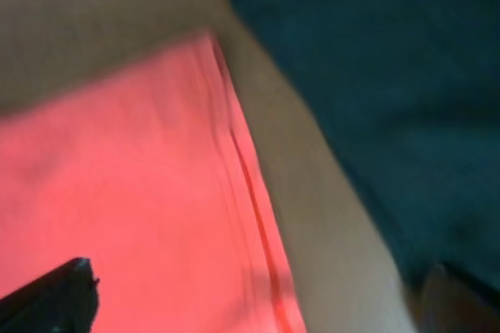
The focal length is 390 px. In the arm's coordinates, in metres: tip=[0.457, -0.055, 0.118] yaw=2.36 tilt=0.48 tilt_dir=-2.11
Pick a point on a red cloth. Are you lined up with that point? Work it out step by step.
Red cloth: pixel (111, 177)
Spot straight below the gripper: (288, 208)
Error right in the image ≈ -0.107 m
Error up in the image ≈ 0.016 m
Image right, in the arm's axes = (cos(yaw), sin(yaw)) = (cos(2.36), sin(2.36)) = (-0.710, 0.704)
Image up, in the arm's axes = (-sin(yaw), cos(yaw)) = (-0.704, -0.710)
Move = error right × image right + error up × image up = -0.107 × (-0.710, 0.704) + 0.016 × (-0.704, -0.710) = (0.065, -0.087) m
New position = tip + move = (0.457, -0.055) + (0.065, -0.087) = (0.522, -0.142) m
Distance to move = √(0.065² + (-0.087)²) = 0.109 m
Lined up (within 0.02 m)? 0.109 ≥ 0.02, so no
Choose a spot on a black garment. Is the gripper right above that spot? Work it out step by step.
Black garment: pixel (451, 35)
Spot straight below the gripper: (288, 208)
Error right in the image ≈ 0.084 m
Error up in the image ≈ 0.092 m
Image right, in the arm's axes = (cos(yaw), sin(yaw)) = (cos(2.36), sin(2.36)) = (-0.710, 0.704)
Image up, in the arm's axes = (-sin(yaw), cos(yaw)) = (-0.704, -0.710)
Move = error right × image right + error up × image up = 0.084 × (-0.710, 0.704) + 0.092 × (-0.704, -0.710) = (-0.124, -0.006) m
New position = tip + move = (0.457, -0.055) + (-0.124, -0.006) = (0.333, -0.061) m
Distance to move = √((-0.124)² + (-0.006)²) = 0.124 m
Lined up (within 0.02 m)? 0.124 ≥ 0.02, so no
